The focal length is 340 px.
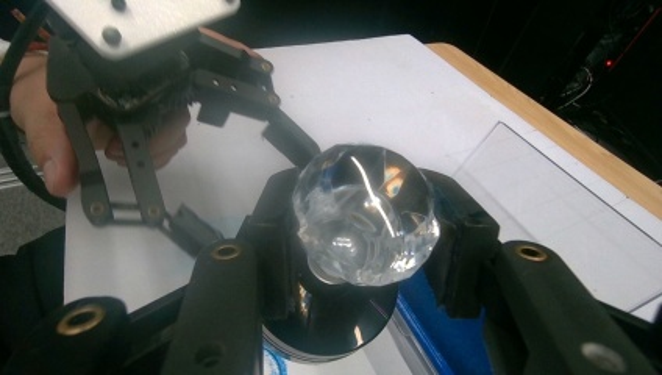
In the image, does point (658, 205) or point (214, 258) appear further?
point (658, 205)

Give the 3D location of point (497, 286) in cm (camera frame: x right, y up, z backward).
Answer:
(3.5, -2.1, -7.1)

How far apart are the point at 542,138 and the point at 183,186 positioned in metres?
0.41

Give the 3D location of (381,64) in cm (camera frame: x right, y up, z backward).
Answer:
(7.4, 17.6, -48.7)

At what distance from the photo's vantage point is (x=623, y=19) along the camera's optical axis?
1.47 meters

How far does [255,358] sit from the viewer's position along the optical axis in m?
0.05

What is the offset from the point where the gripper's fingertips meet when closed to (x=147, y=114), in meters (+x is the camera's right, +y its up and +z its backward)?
(-0.104, 0.044, -0.064)

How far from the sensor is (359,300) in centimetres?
9.6

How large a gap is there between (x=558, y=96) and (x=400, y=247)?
195.3 cm

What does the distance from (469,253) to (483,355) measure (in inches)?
6.63

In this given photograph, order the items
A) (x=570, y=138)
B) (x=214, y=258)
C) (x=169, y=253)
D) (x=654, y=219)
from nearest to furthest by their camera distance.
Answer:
(x=214, y=258) → (x=169, y=253) → (x=654, y=219) → (x=570, y=138)

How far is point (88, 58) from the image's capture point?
0.15 m

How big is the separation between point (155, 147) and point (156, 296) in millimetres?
96

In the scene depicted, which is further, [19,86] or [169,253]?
[169,253]

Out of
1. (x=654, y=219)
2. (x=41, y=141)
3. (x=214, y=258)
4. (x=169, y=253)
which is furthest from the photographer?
(x=654, y=219)

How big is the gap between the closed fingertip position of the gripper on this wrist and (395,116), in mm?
311

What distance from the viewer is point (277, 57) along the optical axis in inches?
18.18

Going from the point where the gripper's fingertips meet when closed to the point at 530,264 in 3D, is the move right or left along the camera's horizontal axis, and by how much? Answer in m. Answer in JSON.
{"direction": "right", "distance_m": 0.030}

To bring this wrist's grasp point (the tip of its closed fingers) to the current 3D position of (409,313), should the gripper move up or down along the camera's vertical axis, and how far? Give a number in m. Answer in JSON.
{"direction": "down", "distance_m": 0.075}

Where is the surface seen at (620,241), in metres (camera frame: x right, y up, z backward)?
(0.172, -0.032, -0.199)

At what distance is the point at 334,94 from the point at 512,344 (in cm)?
38.1

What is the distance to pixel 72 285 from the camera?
219 millimetres

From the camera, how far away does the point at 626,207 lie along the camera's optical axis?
0.34 meters

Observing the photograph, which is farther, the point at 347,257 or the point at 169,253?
the point at 169,253

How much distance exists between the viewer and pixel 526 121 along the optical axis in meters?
0.47

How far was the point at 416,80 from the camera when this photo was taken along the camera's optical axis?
470mm

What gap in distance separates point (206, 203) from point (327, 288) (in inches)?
8.28
